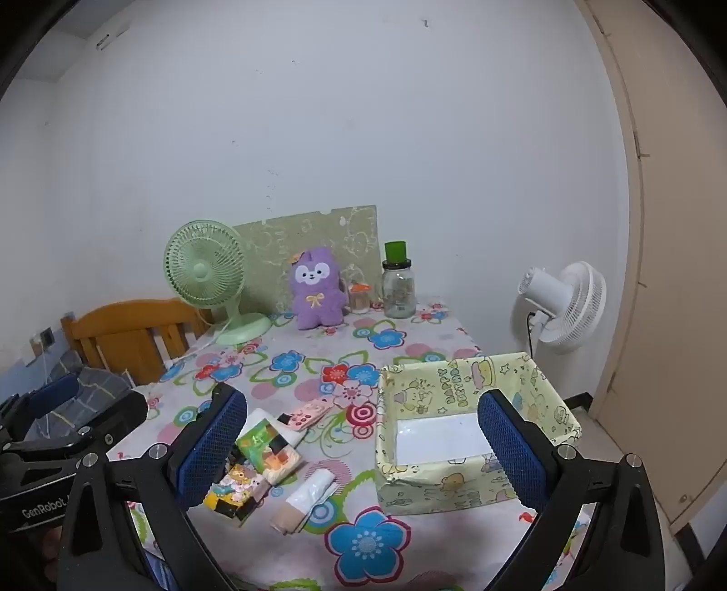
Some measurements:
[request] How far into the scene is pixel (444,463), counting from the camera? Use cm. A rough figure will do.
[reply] Its depth is about 19 cm.
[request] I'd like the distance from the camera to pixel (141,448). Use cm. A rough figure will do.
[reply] Roughly 32 cm.
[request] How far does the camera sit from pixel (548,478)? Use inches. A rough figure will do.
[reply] It's 2 in away.
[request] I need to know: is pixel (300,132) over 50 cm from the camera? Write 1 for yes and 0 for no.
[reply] 1
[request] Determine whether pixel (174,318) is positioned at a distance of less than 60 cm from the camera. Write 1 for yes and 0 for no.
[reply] 0
